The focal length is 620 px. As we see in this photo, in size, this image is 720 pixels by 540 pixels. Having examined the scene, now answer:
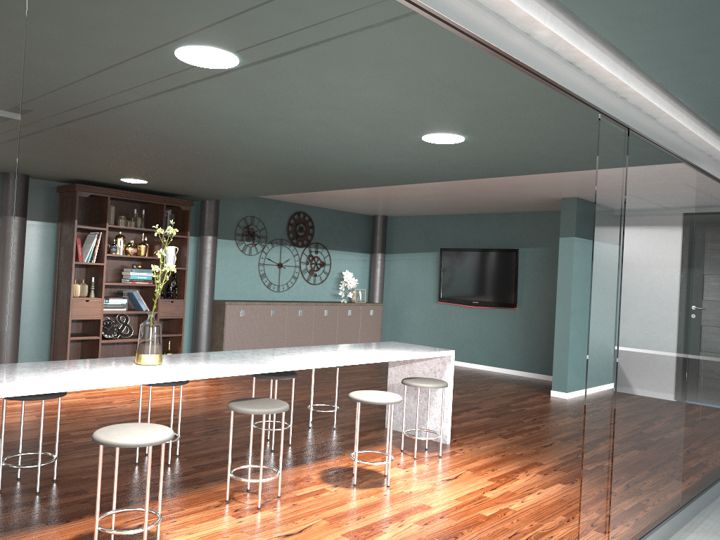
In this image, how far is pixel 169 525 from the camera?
9.55 feet

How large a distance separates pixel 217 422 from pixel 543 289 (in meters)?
4.97

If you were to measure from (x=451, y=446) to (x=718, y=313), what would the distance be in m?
2.00

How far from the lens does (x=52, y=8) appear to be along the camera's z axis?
6.75ft

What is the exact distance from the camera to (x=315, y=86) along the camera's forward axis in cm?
275

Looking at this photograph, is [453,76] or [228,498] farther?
[228,498]

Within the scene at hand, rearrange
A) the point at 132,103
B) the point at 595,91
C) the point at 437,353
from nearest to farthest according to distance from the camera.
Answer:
the point at 595,91
the point at 132,103
the point at 437,353

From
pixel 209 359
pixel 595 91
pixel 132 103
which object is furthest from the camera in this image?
pixel 209 359

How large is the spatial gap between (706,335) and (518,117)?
5.57 feet

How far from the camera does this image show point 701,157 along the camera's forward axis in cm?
328

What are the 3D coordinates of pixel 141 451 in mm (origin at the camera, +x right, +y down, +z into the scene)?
(-1415, 1178, 4041)

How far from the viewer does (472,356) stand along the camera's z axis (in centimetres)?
894

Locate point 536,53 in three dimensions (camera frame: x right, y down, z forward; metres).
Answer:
(0.55, -0.68, 1.94)

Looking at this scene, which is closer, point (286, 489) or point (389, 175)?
point (286, 489)

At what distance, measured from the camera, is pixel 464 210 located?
28.6 ft

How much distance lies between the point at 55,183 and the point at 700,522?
635 cm

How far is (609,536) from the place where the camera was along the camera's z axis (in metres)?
2.56

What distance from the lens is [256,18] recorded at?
2.04 meters

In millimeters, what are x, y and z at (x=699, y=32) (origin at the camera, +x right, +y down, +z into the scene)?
(1069, -748, 1965)

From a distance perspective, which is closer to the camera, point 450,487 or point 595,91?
point 595,91

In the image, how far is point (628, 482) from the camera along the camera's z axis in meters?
2.70

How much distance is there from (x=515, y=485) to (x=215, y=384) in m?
3.73

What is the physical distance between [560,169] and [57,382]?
11.1 ft
